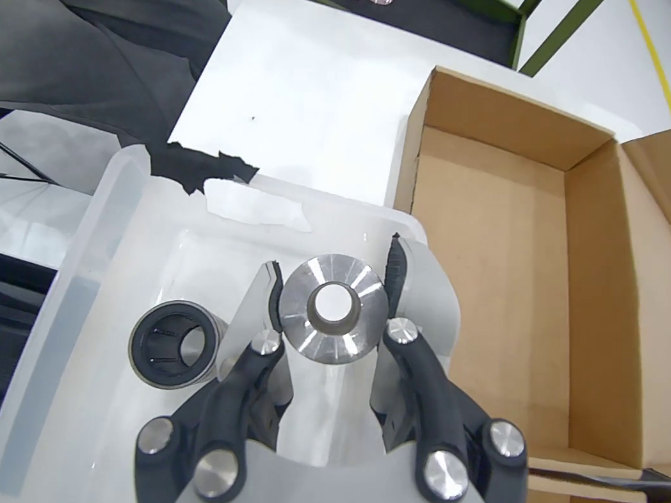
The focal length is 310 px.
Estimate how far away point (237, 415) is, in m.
0.07
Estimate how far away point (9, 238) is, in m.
0.43
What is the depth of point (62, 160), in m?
0.80
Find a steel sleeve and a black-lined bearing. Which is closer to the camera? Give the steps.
Steel sleeve: pixel (333, 318), depth ≈ 10.9 cm
Black-lined bearing: pixel (170, 348), depth ≈ 19.7 cm
Depths: 10.9 < 19.7
Closer: steel sleeve
